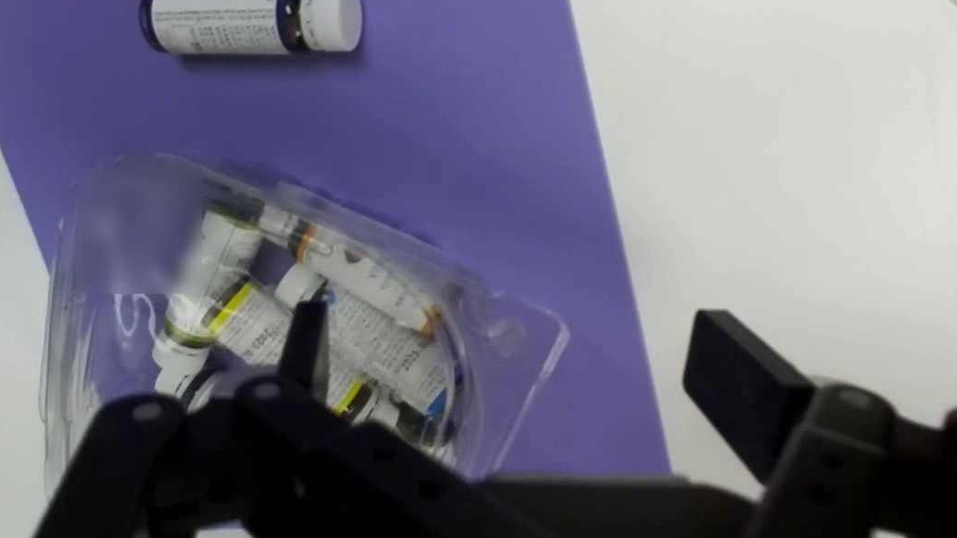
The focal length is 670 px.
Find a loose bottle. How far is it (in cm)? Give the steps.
Pixel: (255, 16)
Edges: (139, 18), (363, 18)
Span in the image = 363 - 139 = 224 px
Actual span ≈ 8.1 cm
Depth = focal length * actual span / span in the image = 670 * 8.1 / 224 = 24.2 cm
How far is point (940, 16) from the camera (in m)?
0.183
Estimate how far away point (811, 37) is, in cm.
19.5
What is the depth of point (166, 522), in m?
0.109
